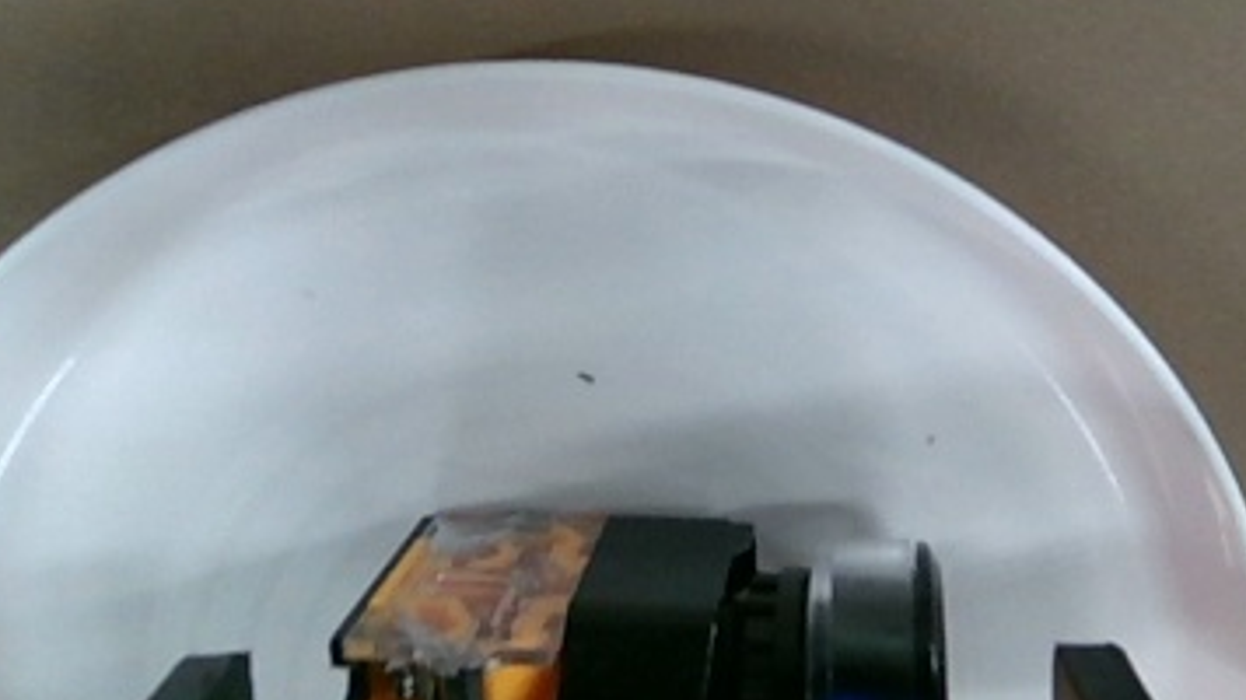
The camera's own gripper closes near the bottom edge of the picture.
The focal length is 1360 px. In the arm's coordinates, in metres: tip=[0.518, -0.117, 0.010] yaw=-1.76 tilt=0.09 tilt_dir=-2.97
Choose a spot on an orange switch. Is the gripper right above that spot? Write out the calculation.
Orange switch: pixel (649, 691)
Where the gripper would land: (652, 673)
Gap right in the picture ≈ 0.000 m
Gap up in the picture ≈ 0.008 m
Picture right, in the arm's axes = (cos(yaw), sin(yaw)) = (cos(-1.76), sin(-1.76)) = (-0.188, -0.982)
Picture up, in the arm's axes = (-sin(yaw), cos(yaw)) = (0.982, -0.188)
Move = gap right · picture right + gap up · picture up = 0.000 · (-0.188, -0.982) + 0.008 · (0.982, -0.188) = (0.008, -0.002) m
Target = tip + move = (0.518, -0.117) + (0.008, -0.002) = (0.526, -0.119) m
Distance to move = √(0.008² + (-0.002)²) = 0.008 m
Lined up (within 0.02 m)? 0.008 < 0.02, so yes
